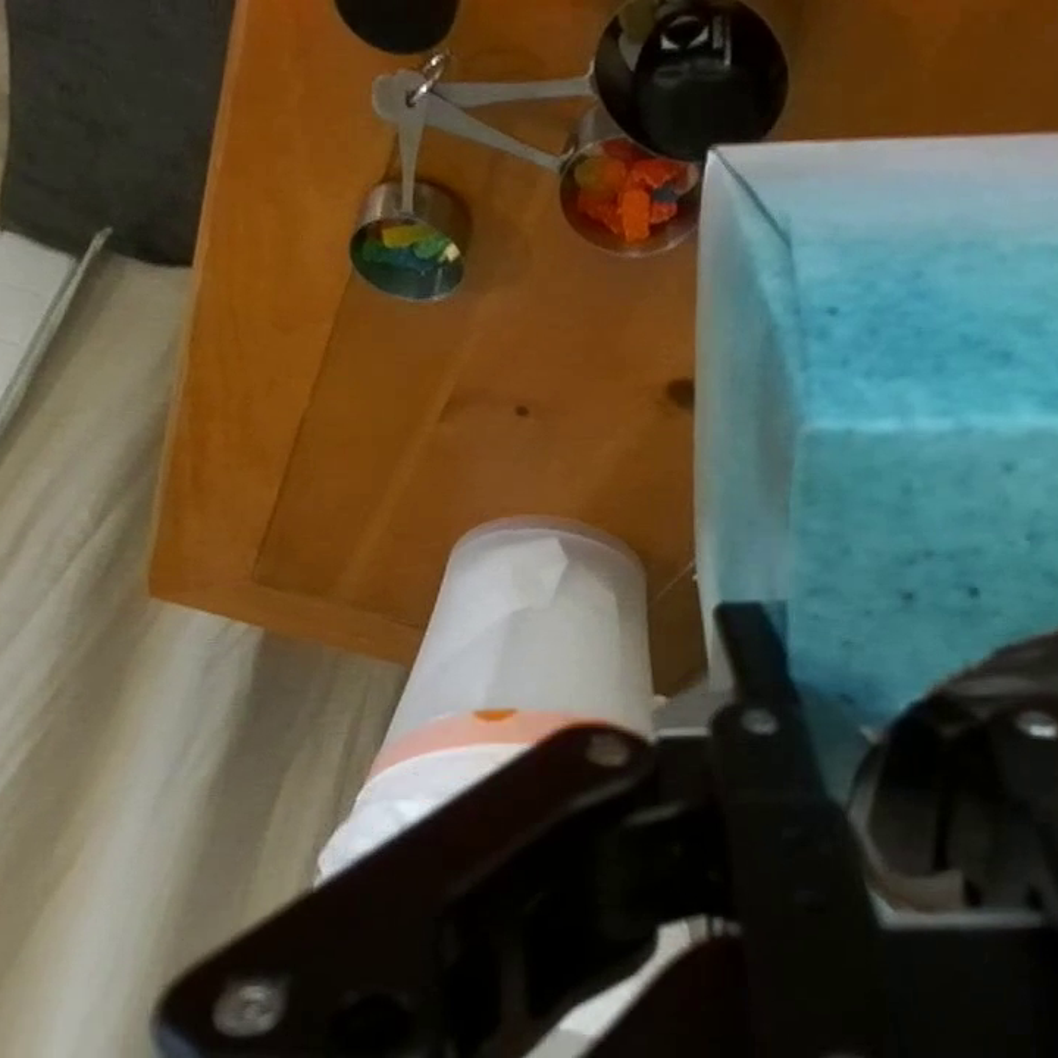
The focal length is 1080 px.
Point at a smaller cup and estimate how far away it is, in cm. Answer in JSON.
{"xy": [410, 240], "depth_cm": 57.0}
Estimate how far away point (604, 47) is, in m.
0.460
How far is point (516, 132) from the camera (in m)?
0.536
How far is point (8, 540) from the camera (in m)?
1.315
